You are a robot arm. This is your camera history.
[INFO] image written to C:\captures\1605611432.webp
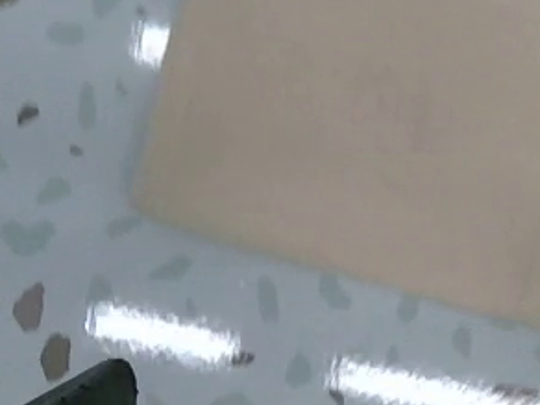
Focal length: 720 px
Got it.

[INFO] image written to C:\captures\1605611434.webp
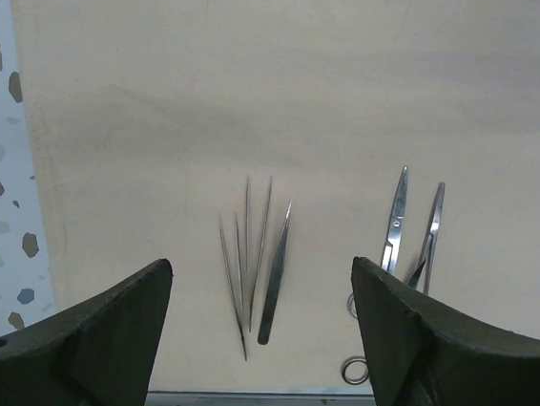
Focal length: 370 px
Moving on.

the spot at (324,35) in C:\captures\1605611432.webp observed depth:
11.4 in.
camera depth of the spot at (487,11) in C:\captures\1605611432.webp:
11.1 in.
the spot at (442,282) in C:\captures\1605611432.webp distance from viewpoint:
11.5 in.
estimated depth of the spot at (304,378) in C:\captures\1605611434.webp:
13.3 in.
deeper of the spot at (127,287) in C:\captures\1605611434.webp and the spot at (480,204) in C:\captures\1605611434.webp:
The spot at (480,204) in C:\captures\1605611434.webp.
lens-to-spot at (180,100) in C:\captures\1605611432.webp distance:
11.7 in.
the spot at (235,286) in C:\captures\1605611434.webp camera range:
12.2 in.
